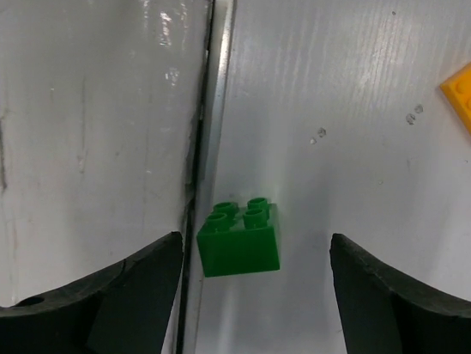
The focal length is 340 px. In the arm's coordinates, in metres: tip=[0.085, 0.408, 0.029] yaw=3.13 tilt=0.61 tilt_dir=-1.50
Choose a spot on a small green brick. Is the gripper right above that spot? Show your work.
Small green brick: at (238, 237)
Where the gripper would land: (254, 241)
Gap right in the image ≈ -0.005 m
Gap up in the image ≈ 0.008 m
Image right, in the arm's axes = (cos(yaw), sin(yaw)) = (cos(3.13), sin(3.13)) = (-1.000, 0.012)
Image up, in the arm's axes = (-sin(yaw), cos(yaw)) = (-0.012, -1.000)
Move = gap right * image right + gap up * image up = -0.005 * (-1.000, 0.012) + 0.008 * (-0.012, -1.000) = (0.005, -0.008) m
New position = tip + move = (0.085, 0.408) + (0.005, -0.008) = (0.090, 0.400) m
Distance to move = sqrt(0.005^2 + (-0.008)^2) = 0.009 m
Lined up (within 0.02 m)? 0.009 < 0.02, so yes
